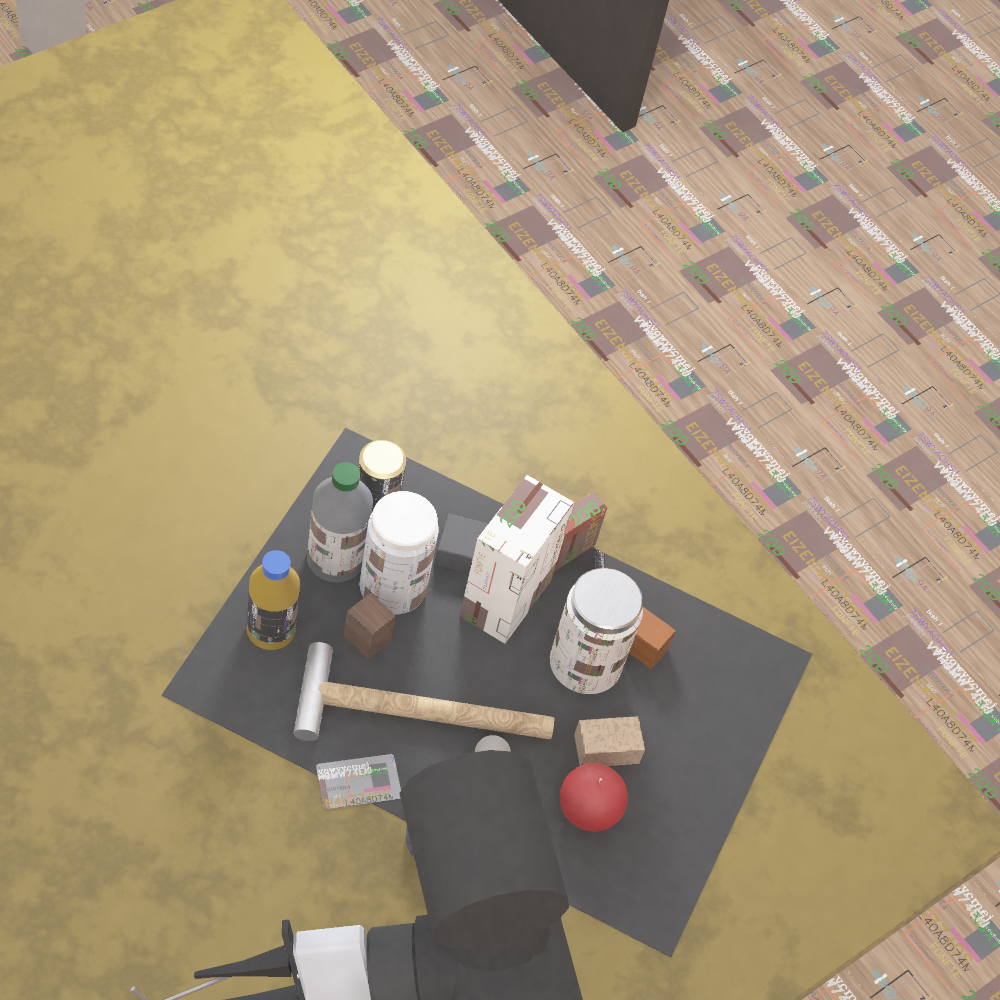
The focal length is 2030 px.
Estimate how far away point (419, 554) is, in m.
2.223
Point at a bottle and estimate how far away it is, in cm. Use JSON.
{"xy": [273, 602], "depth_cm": 219.7}
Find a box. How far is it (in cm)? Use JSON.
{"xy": [515, 558], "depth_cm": 219.0}
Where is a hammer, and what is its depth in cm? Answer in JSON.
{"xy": [399, 704], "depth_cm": 223.6}
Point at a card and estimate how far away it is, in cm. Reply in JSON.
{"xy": [358, 781], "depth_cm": 220.3}
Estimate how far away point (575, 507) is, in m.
2.343
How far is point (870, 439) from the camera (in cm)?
350.3
